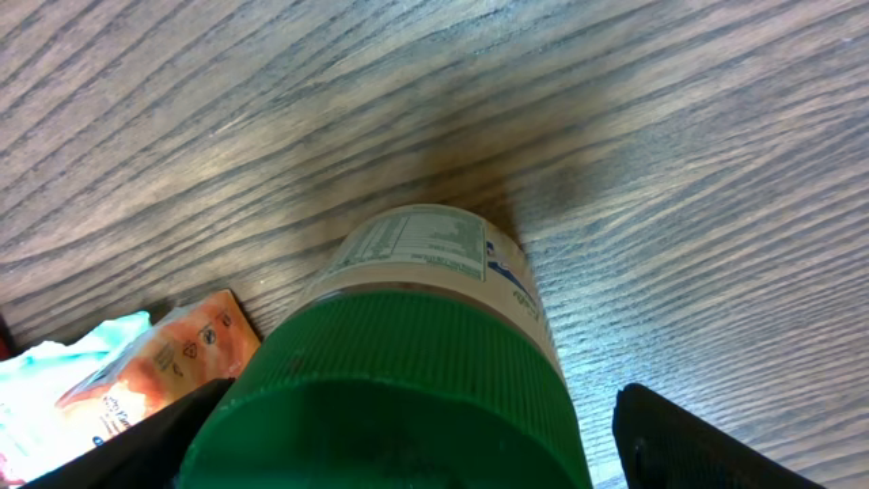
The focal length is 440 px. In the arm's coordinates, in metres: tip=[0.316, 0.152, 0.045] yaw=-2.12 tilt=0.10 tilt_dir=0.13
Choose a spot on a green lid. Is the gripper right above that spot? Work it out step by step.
Green lid: pixel (397, 393)
Going straight down, the gripper lands at: (441, 294)
Error right in the image ≈ -0.003 m
Error up in the image ≈ 0.025 m, ignoring height (the point only appears below the landing spot because of the viewpoint)
Image right, in the arm's axes = (cos(yaw), sin(yaw)) = (cos(-2.12), sin(-2.12)) = (-0.522, -0.853)
Image up, in the arm's axes = (-sin(yaw), cos(yaw)) = (0.853, -0.522)
Move = error right × image right + error up × image up = -0.003 × (-0.522, -0.853) + 0.025 × (0.853, -0.522) = (0.023, -0.010) m
New position = tip + move = (0.316, 0.152) + (0.023, -0.010) = (0.339, 0.142) m
Length of the move = √(0.023² + (-0.010)²) = 0.025 m
Lined up (within 0.02 m)? 0.025 ≥ 0.02, so no
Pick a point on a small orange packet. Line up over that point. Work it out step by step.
Small orange packet: pixel (197, 347)
Going straight down, the gripper lands at: (441, 294)
Error right in the image ≈ -0.071 m
Error up in the image ≈ -0.008 m
Image right, in the arm's axes = (cos(yaw), sin(yaw)) = (cos(-2.12), sin(-2.12)) = (-0.522, -0.853)
Image up, in the arm's axes = (-sin(yaw), cos(yaw)) = (0.853, -0.522)
Move = error right × image right + error up × image up = -0.071 × (-0.522, -0.853) + (-0.008) × (0.853, -0.522) = (0.030, 0.065) m
New position = tip + move = (0.316, 0.152) + (0.030, 0.065) = (0.346, 0.217) m
Length of the move = √(0.030² + 0.065²) = 0.072 m
Lined up to begin with (within 0.02 m)? 0.072 ≥ 0.02, so no
